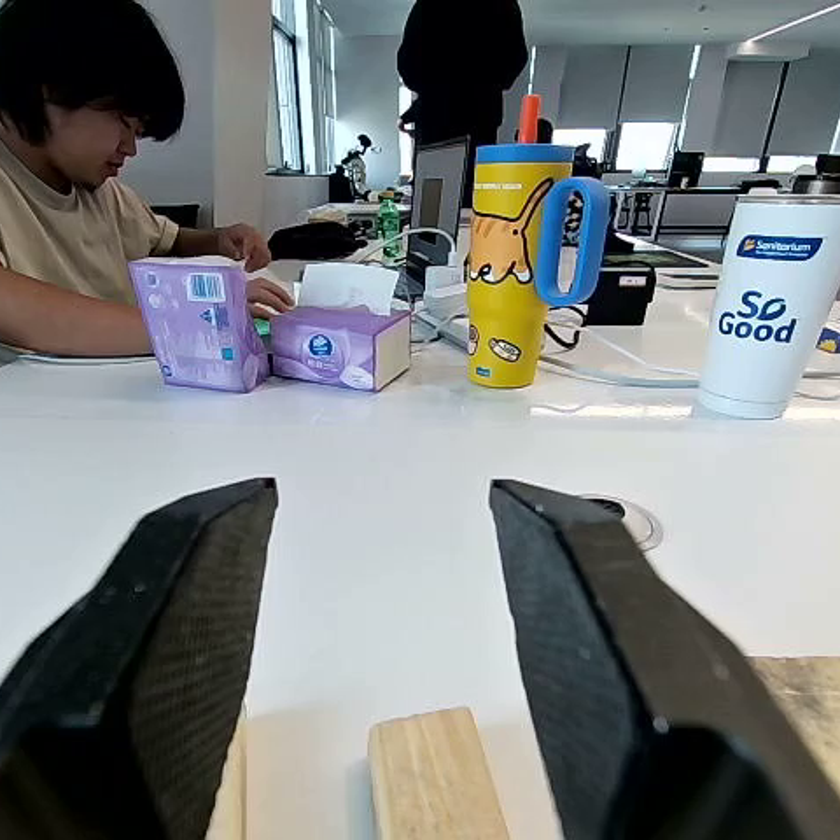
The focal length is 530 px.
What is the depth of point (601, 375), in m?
0.544
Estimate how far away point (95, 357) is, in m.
0.629
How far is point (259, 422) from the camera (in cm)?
45.7
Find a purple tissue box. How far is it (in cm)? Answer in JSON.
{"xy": [349, 349], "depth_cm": 50.8}
